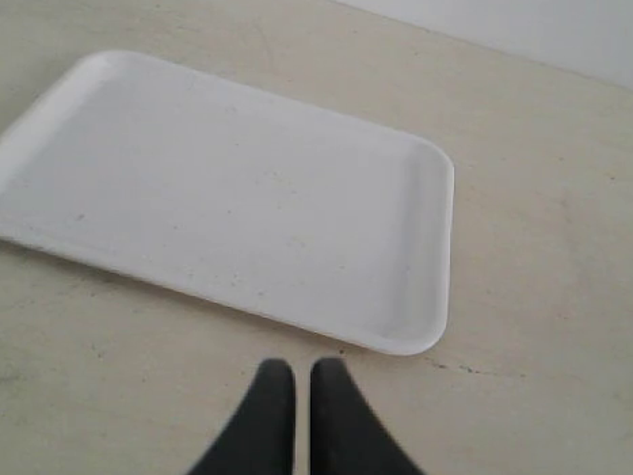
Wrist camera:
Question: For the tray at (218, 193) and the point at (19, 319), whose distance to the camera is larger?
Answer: tray at (218, 193)

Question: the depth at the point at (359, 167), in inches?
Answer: 17.3

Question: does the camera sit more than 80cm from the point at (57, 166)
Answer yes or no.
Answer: no

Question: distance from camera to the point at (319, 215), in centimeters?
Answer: 39.8

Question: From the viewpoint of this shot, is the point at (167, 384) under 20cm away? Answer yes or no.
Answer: no

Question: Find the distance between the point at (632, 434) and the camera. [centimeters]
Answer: 32.8

